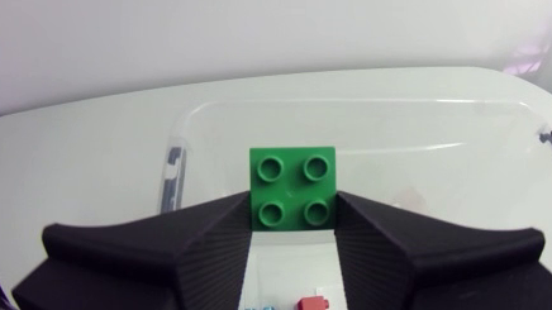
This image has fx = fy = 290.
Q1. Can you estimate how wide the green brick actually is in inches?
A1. 1.2 inches

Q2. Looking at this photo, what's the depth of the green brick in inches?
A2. 3.9 inches

